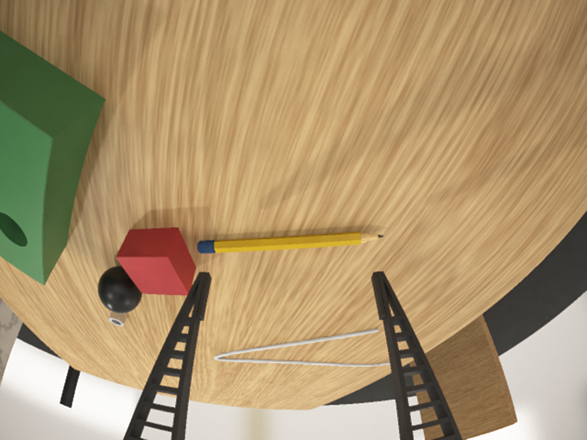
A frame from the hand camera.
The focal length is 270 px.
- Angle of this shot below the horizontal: 48 degrees
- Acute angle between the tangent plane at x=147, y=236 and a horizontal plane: 90 degrees
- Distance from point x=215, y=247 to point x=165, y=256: 2.9 centimetres
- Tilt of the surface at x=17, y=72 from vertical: 0 degrees
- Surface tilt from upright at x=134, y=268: 90 degrees
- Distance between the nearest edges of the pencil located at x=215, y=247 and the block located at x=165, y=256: 1.0 centimetres
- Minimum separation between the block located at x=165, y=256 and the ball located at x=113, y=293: 0.8 centimetres
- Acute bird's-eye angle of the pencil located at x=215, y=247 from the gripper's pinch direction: 3 degrees
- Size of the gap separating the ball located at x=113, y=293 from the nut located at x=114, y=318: 6.7 centimetres
